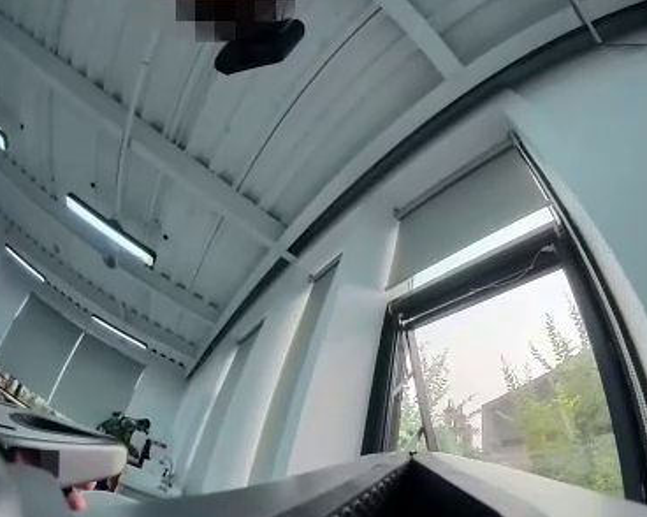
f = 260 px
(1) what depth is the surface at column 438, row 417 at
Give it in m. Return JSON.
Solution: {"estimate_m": 0.794}
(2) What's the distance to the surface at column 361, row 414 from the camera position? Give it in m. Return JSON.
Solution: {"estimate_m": 0.752}
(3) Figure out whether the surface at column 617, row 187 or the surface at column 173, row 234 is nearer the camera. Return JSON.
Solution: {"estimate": "surface at column 617, row 187"}
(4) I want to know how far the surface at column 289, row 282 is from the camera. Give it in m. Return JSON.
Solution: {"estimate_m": 2.185}
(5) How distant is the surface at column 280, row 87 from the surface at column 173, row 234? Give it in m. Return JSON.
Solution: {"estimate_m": 1.932}
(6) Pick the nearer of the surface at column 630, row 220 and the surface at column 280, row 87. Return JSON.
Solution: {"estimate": "surface at column 630, row 220"}
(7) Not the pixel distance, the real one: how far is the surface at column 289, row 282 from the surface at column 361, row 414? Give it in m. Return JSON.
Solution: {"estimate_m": 1.512}
